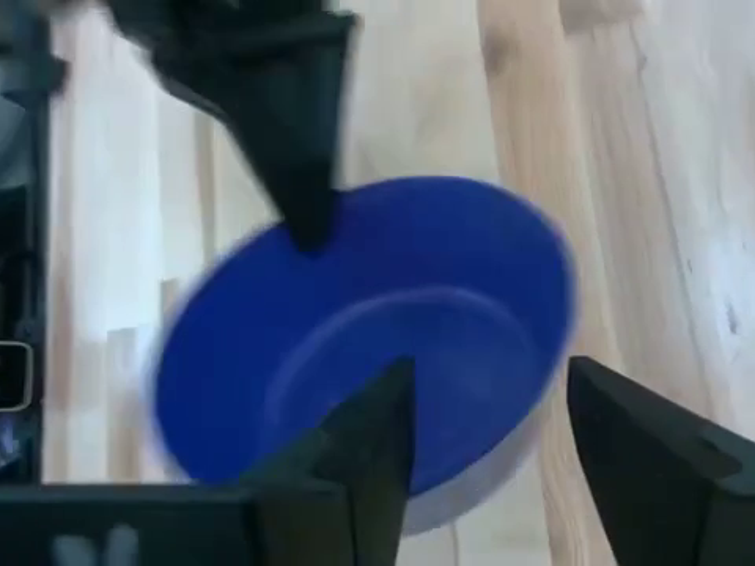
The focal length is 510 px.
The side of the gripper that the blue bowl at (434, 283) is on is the left.
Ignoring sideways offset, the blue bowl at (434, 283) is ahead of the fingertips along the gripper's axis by 6cm.
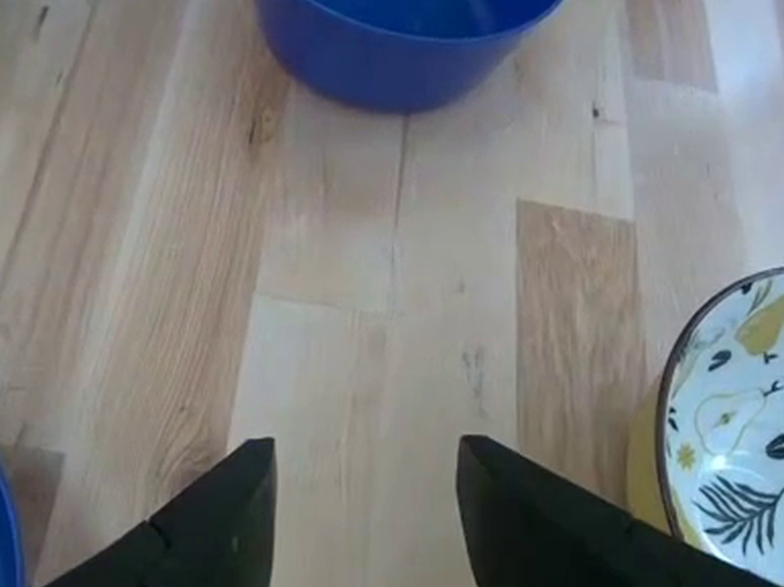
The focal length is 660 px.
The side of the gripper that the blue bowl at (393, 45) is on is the right.
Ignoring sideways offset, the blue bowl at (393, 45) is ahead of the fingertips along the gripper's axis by 13cm.
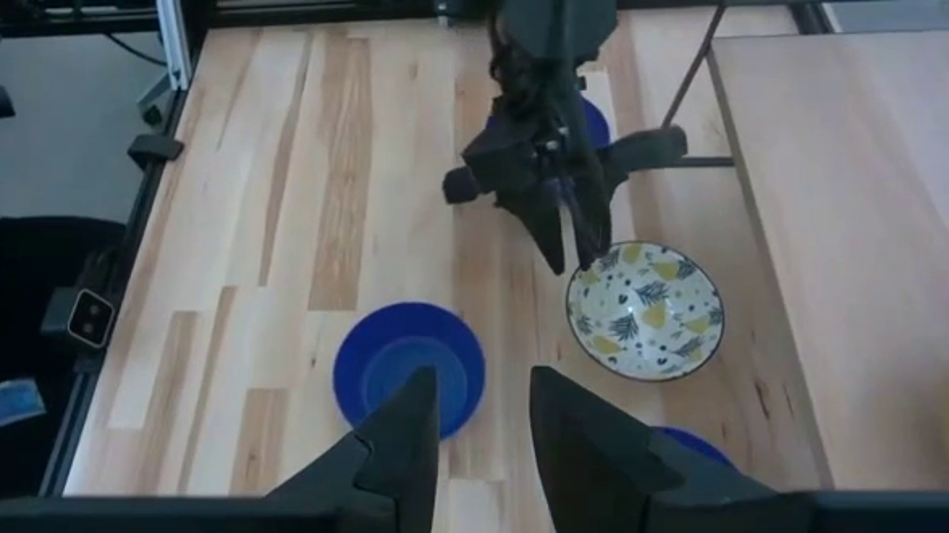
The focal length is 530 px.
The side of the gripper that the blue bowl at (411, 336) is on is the left.
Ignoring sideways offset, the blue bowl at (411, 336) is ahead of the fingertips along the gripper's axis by 32cm.
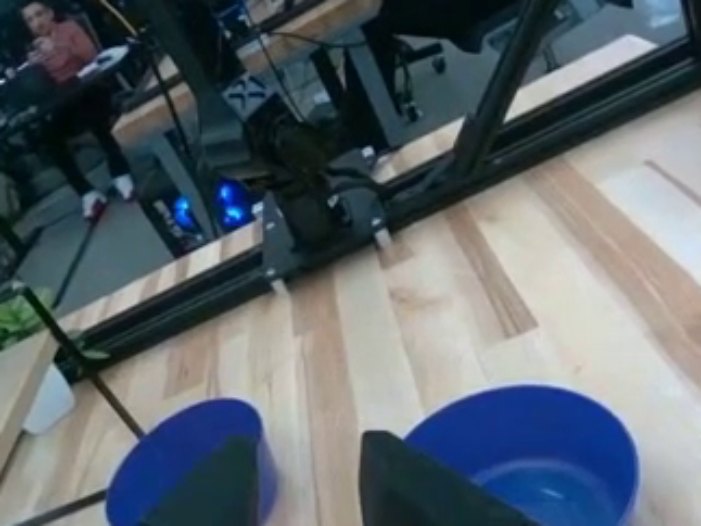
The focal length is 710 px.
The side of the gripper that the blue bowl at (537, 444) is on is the right.
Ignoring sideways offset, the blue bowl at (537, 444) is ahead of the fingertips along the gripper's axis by 23cm.
